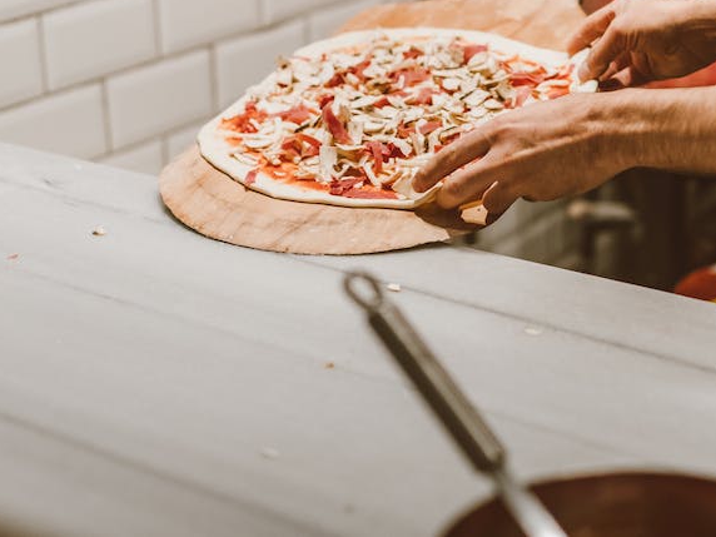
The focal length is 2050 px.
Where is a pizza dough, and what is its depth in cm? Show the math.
Position in the image: (374, 110)
Endpoints: (209, 159), (585, 50)
Apparent span = √((585 − 209)² + (159 − 50)²) = 391 px
True span ≈ 30.4 cm
Distance from the camera = focal length × true span / apparent span = 2050 × 30.4 / 391 = 159.4 cm
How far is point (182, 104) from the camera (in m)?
1.97
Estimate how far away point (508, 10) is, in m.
1.81
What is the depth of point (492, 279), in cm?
135.7
